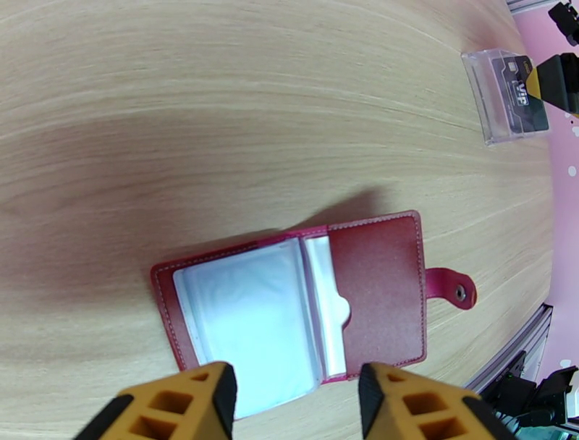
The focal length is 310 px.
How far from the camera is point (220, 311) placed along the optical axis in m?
0.14

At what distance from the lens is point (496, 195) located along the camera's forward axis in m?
0.28

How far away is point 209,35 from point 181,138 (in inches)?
2.57

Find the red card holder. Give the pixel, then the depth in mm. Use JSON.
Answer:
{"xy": [377, 289], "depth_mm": 175}

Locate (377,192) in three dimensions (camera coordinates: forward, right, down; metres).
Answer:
(0.197, 0.056, -0.022)

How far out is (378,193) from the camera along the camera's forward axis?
198 millimetres

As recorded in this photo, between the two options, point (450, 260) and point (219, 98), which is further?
point (450, 260)

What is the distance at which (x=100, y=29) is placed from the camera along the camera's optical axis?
0.372 ft

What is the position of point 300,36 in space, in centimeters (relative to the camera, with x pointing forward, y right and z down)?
(16.8, 0.5, -12.3)

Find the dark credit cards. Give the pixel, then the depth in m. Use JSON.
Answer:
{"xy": [517, 93], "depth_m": 0.247}

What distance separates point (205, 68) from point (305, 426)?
0.24m

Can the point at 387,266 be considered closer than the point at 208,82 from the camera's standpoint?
No

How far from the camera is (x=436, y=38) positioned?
0.23 m

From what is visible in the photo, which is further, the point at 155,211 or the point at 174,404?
the point at 155,211

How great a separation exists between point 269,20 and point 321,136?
0.277 ft

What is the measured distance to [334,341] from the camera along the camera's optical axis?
0.17 metres

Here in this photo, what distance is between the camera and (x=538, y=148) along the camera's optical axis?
369mm

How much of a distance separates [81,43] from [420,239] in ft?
0.77

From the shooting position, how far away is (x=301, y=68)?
169mm
